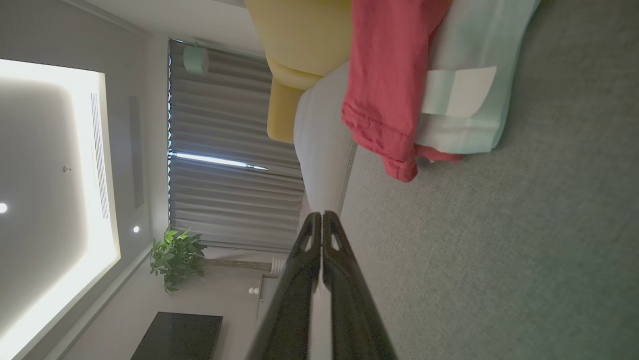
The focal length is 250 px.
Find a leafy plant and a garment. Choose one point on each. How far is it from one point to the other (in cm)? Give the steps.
Leafy plant: at (176, 253), depth ≈ 310.8 cm
Garment: at (396, 25), depth ≈ 16.2 cm
Offset in the image plane ≈ 204.1 cm
Depth offset = 310.8 − 16.2 = 294.6 cm
Distance = √(offset in the image plane² + depth offset²) = √(204.1² + 294.6²) = 358.4 cm
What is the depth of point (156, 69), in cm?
310.6
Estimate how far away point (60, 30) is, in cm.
183.9
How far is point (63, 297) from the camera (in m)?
2.44
